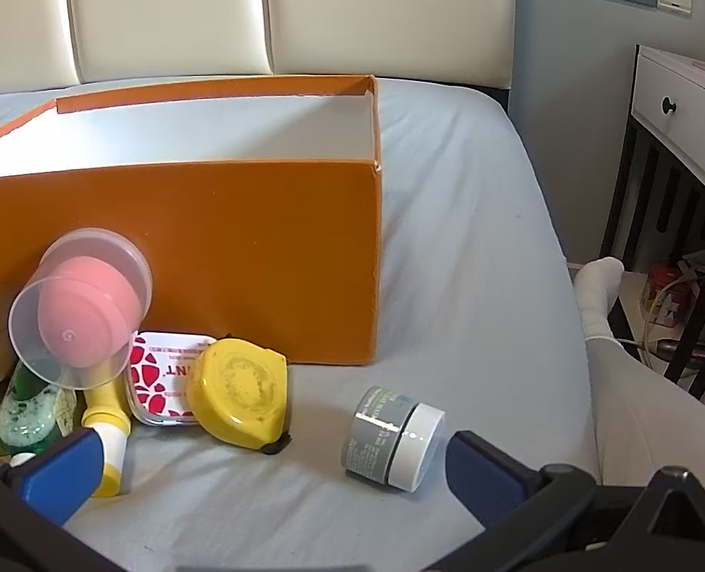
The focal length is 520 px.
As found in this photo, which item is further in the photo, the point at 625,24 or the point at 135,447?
the point at 625,24

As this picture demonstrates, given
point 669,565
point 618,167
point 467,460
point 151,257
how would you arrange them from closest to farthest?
point 669,565, point 467,460, point 151,257, point 618,167

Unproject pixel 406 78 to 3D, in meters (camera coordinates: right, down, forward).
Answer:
(0.113, -0.400, 0.972)

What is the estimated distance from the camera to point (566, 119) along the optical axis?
102.3cm

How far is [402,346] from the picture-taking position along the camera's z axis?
1.027 ft

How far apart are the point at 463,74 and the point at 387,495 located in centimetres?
89.1

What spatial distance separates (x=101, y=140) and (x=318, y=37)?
2.077 feet

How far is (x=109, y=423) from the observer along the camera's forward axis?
8.97 inches

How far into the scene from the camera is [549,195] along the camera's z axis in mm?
1123

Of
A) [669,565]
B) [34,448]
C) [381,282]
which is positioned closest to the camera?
[669,565]

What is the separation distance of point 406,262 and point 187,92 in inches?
9.18

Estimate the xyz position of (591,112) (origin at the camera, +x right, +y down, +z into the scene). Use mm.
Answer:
(514, -364, 1001)

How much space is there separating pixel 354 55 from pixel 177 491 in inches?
35.95

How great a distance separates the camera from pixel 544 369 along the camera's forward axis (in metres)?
0.30

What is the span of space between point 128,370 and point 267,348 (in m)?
0.08

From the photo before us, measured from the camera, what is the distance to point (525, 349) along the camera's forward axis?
1.029 feet

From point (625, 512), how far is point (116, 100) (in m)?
0.47

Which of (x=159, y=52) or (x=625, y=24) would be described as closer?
(x=625, y=24)

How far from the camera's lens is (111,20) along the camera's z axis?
96.6cm

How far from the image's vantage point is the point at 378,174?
231 mm

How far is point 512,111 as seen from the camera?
1.04 metres

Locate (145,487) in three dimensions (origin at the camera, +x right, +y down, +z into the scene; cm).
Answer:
(-9.4, 9.4, 22.0)
